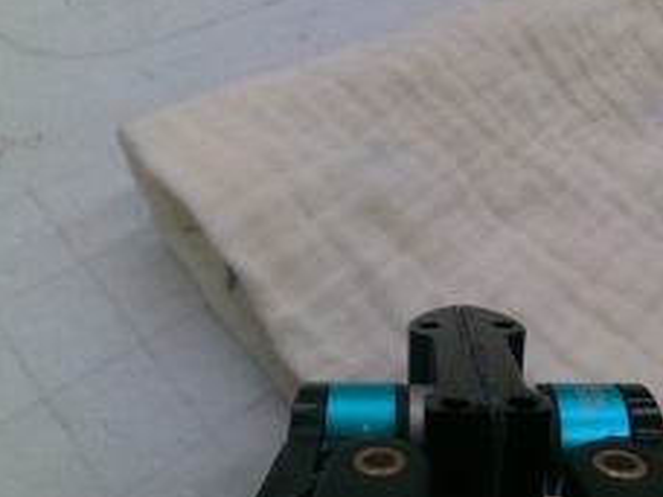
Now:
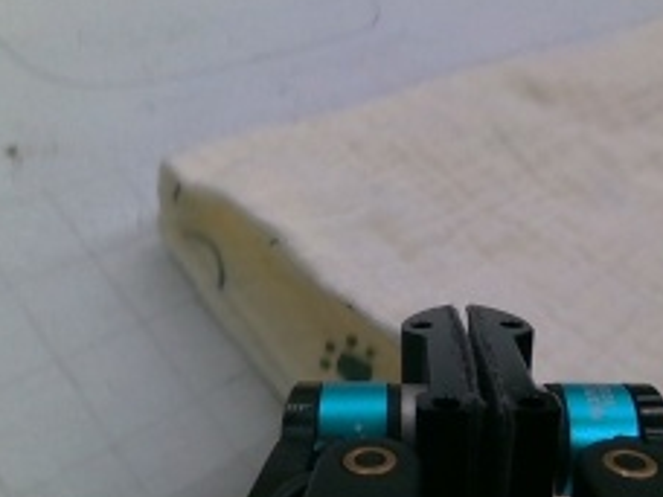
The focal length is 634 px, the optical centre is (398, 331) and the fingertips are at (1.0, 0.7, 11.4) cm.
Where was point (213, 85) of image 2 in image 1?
[220, 40]
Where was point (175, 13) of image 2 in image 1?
out of view
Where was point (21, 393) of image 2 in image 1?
[3, 443]
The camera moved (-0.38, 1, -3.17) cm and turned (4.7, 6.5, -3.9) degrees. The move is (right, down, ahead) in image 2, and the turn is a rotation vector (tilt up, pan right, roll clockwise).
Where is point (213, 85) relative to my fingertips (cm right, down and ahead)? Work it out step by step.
In image 1: (220, 40)
Lens distortion: small
Without the rotation = (220, 40) rotated by (-4.7, -6.5, 3.9) degrees = (166, 78)
Disparity in x = 166 − 213 = -47 px
Pixels from centre = 166 − 398 = -232 px
Depth = (focal length × move right − pixels from centre × move ahead) ÷ disparity = (634 × (-0.38) − (-232) × (-3.17)) ÷ (-47) = (-240.92 − 735.44) ÷ (-47) = -976.36 ÷ (-47) = 20.8 cm
Right of the camera = (x − centre x) × depth ÷ focal length = (213 − 398) × 20.8 ÷ 634 = -6.1 cm
Down from the camera = (y − centre y) × depth ÷ focal length = (85 − 331) × 20.8 ÷ 634 = -8.1 cm
Offset = (right, down, depth) − fingertips = (-6.1, -8.1, 20.8) − (1.0, 0.7, 11.4) = (-7.1, -8.8, 9.4) cm
Between the fingers? no
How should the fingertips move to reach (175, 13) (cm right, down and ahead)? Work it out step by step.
In image 1: out of view, so can't triangulate
Depth ≈ 22.4 cm
Right of the camera ≈ -8.0 cm
Down from the camera ≈ -11.4 cm
Offset = (right, down, depth) − fingertips = (-8.0, -11.4, 22.4) − (1.0, 0.7, 11.4) = (-9.0, -12.1, 11.0) cm
Between the fingers? no
